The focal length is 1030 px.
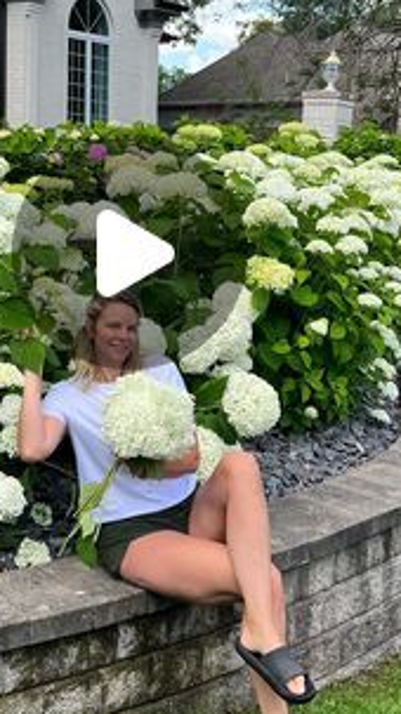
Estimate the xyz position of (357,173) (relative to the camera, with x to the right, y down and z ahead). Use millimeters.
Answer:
(777, -915, 5128)

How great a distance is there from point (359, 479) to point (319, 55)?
18.6 metres

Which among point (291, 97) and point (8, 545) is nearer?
point (8, 545)

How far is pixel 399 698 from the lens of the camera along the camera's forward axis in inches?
119

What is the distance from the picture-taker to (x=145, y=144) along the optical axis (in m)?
6.76

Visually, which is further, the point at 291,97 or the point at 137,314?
the point at 291,97

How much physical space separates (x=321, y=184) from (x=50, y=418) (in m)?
2.42

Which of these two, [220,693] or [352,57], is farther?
[352,57]

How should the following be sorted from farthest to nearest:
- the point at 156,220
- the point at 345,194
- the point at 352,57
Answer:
the point at 352,57 → the point at 345,194 → the point at 156,220

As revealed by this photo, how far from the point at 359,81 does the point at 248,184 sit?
1835 cm

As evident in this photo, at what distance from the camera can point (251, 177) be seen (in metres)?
3.92

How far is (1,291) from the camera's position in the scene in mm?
2608

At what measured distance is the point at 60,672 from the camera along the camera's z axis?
233 centimetres

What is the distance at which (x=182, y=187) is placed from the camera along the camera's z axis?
3355mm

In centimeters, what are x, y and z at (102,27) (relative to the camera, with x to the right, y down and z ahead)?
(-164, -556, 1693)

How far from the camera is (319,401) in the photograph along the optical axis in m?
4.00

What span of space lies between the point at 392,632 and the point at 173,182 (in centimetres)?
158

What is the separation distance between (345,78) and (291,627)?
19677mm

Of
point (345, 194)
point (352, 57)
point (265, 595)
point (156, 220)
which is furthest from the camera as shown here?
point (352, 57)

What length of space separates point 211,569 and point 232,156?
1957 mm

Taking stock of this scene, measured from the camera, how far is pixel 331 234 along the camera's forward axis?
403 cm

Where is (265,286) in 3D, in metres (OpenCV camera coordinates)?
(0.20, -0.22, 3.23)

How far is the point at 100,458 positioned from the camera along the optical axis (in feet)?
8.47
